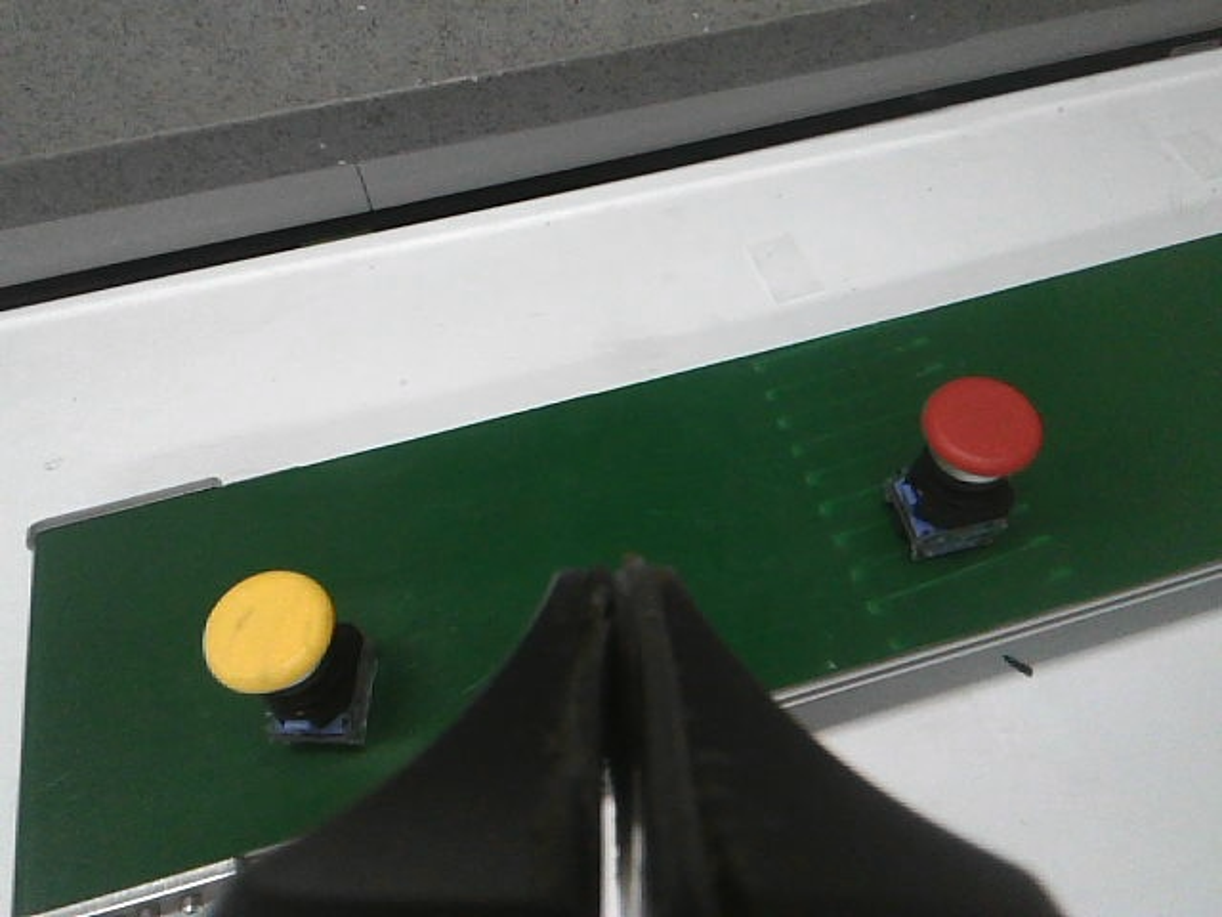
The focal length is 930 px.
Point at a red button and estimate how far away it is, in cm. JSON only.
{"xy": [972, 461], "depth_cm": 31.7}
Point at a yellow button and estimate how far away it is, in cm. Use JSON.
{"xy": [279, 652], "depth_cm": 28.7}
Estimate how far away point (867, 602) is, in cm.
35.3
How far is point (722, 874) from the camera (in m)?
0.062
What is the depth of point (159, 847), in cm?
31.6
